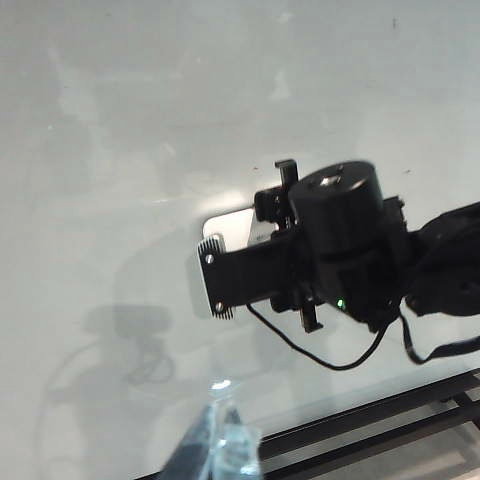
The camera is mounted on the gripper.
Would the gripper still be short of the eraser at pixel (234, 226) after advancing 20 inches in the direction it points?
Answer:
Nope
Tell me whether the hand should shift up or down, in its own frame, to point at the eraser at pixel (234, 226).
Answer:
Down
